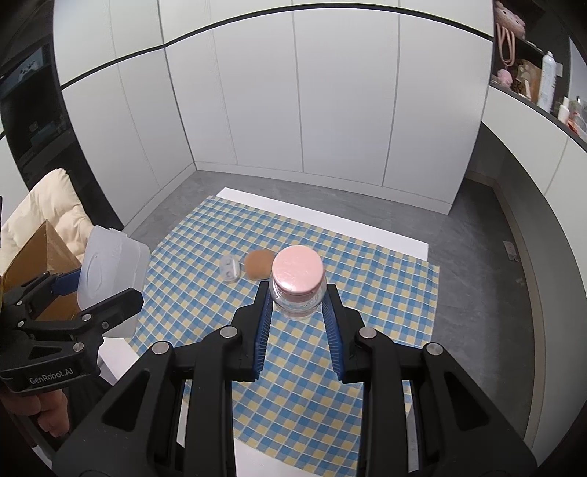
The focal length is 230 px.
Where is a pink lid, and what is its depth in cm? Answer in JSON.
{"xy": [298, 269], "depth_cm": 9.2}
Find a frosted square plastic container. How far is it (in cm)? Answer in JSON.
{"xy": [115, 264], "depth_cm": 11.6}
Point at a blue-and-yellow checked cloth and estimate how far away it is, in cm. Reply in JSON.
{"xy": [296, 414], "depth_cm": 23.8}
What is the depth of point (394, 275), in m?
0.388
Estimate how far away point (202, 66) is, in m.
0.993
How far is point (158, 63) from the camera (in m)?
0.949
